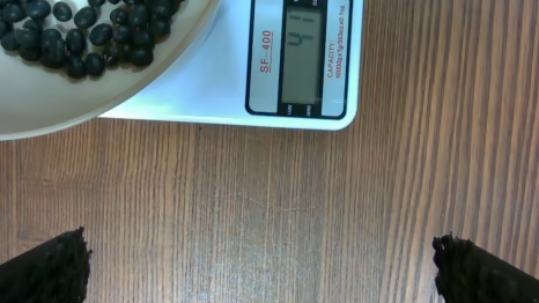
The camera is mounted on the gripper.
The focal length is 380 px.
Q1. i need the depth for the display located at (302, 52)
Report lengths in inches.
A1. Estimated at 8.0 inches.

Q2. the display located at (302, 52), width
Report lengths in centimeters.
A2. About 1.9 centimeters, judging by the image.

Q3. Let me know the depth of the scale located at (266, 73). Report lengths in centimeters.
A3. Close to 20.0 centimeters.

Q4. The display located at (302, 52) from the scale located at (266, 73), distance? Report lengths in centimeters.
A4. About 2.3 centimeters.

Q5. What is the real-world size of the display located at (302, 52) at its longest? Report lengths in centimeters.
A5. That's around 5.1 centimeters.

